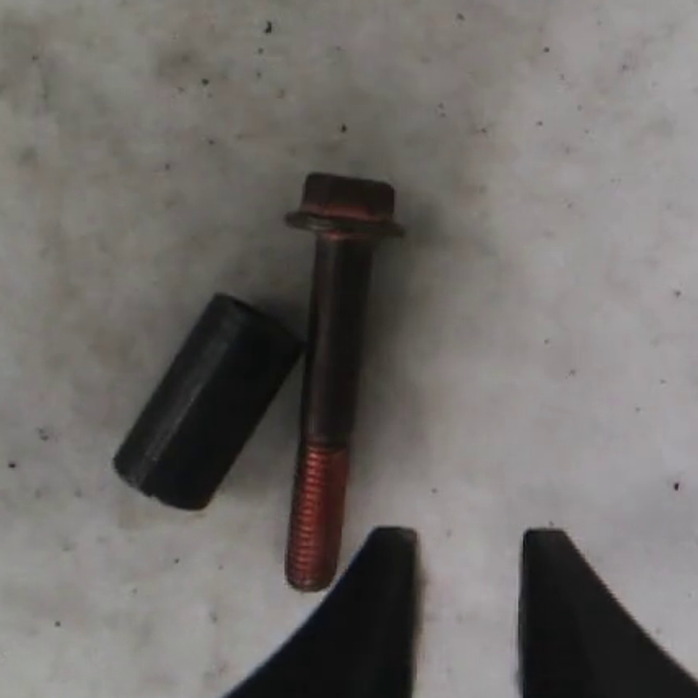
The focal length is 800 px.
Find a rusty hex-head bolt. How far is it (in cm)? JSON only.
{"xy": [349, 213], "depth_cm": 13.2}
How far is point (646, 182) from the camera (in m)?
0.153
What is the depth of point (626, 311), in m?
0.155
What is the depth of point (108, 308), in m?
0.144
